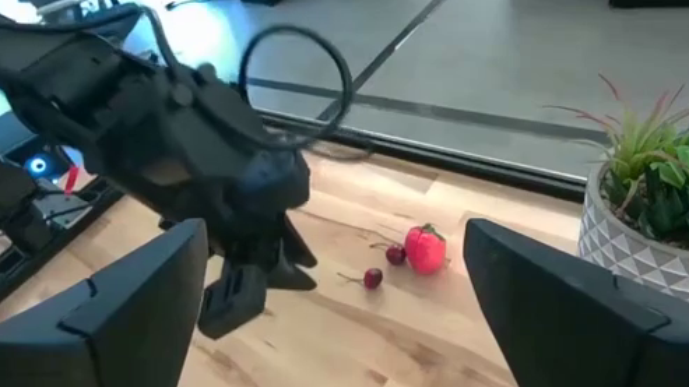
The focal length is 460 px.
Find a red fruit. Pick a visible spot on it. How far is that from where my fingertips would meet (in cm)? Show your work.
Where the fingertips would meet: pixel (349, 236), depth: about 10.9 cm
Red fruit: pixel (424, 243), depth: about 47.7 cm
Forward = object depth - fingertip depth = 47.7 - 10.9 = 36.8 cm
Right of the fingertips: about 11.4 cm
Down from the fingertips: about 7.0 cm
Straight-line distance = sqrt(forward^2 + right^2 + down^2) = sqrt(36.8^2 + 11.4^2 + 7.0^2) = 39.2 cm
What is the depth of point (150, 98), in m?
0.265
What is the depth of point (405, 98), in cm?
235.1
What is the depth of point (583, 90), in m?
2.048
